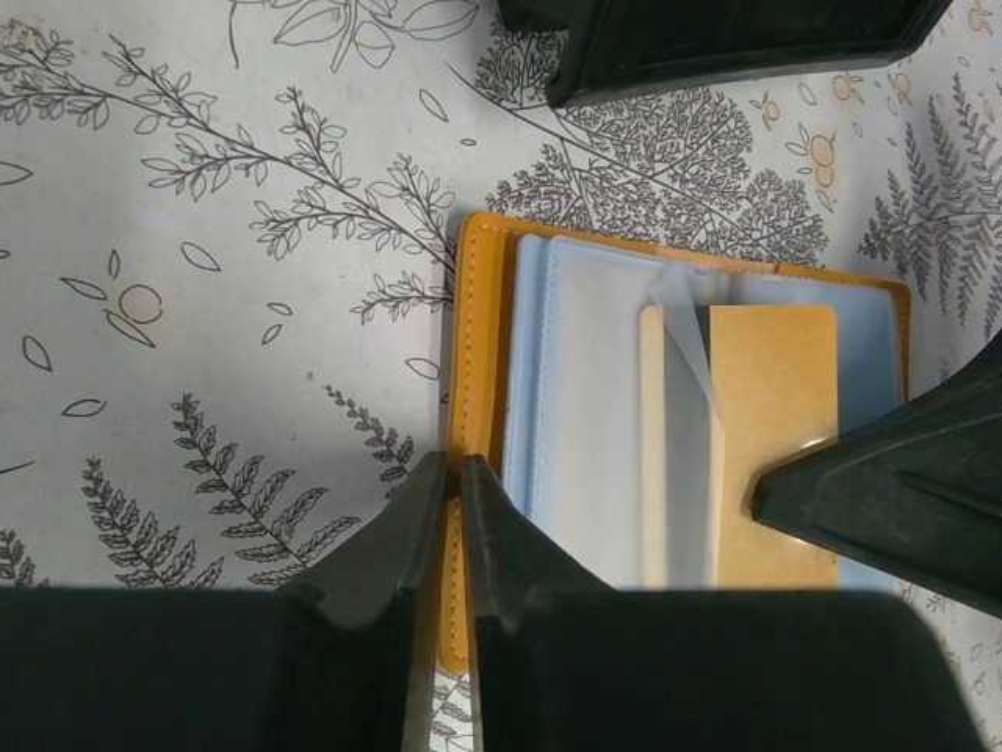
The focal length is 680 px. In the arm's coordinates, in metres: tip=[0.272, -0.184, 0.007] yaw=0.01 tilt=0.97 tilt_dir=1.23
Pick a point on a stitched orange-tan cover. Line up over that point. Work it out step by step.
Stitched orange-tan cover: at (487, 243)
Going straight down, the gripper lands at: (454, 467)
Gap right in the image ~ 0.007 m
Gap up in the image ~ 0.050 m
Image right, in the arm's axes = (cos(yaw), sin(yaw)) = (cos(0.01), sin(0.01)) = (1.000, 0.010)
Image up, in the arm's axes = (-sin(yaw), cos(yaw)) = (-0.010, 1.000)
Move = gap right * image right + gap up * image up = 0.007 * (1.000, 0.010) + 0.050 * (-0.010, 1.000) = (0.007, 0.050) m
New position = tip + move = (0.272, -0.184) + (0.007, 0.050) = (0.279, -0.134) m
Distance to move = sqrt(0.007**2 + 0.050**2) = 0.050 m
Lined up already (within 0.02 m)? 0.050 >= 0.02, so no
